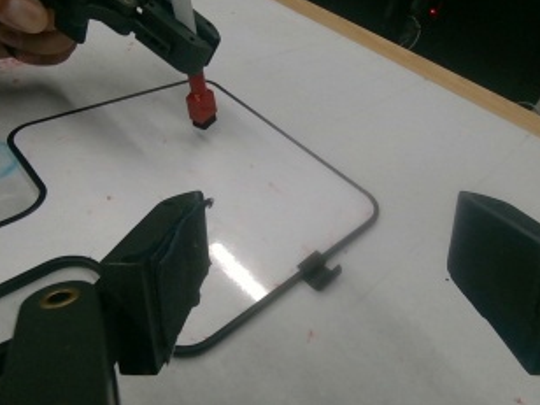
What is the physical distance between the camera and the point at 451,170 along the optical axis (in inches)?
11.39

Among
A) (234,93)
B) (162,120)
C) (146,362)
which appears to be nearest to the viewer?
(146,362)

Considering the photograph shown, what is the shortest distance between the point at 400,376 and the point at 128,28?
0.750 ft

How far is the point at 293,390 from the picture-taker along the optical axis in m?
0.163

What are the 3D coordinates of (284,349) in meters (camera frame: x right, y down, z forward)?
(0.007, 0.068, 0.176)

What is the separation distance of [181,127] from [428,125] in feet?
0.703

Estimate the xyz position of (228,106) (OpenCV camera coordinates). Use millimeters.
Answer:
(-33, -78, 314)

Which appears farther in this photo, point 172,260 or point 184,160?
point 184,160

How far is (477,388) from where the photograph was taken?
17.0 cm

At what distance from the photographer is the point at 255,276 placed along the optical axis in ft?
0.656

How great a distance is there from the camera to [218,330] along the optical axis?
177mm

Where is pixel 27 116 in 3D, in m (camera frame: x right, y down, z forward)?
(-0.169, -0.060, 0.278)

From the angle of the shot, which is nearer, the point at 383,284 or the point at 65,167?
the point at 383,284

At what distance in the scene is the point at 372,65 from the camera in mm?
410

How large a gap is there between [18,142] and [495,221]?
0.274 metres

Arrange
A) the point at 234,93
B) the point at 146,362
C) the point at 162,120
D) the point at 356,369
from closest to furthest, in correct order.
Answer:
the point at 146,362 < the point at 356,369 < the point at 162,120 < the point at 234,93

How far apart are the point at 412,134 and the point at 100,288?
12.02 inches

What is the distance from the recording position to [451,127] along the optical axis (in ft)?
1.102

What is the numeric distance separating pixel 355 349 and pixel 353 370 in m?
0.010

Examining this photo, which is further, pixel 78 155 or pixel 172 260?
pixel 78 155

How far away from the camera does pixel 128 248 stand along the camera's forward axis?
7.2 centimetres

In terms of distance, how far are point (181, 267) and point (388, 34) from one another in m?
1.904

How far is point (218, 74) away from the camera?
35.4 cm
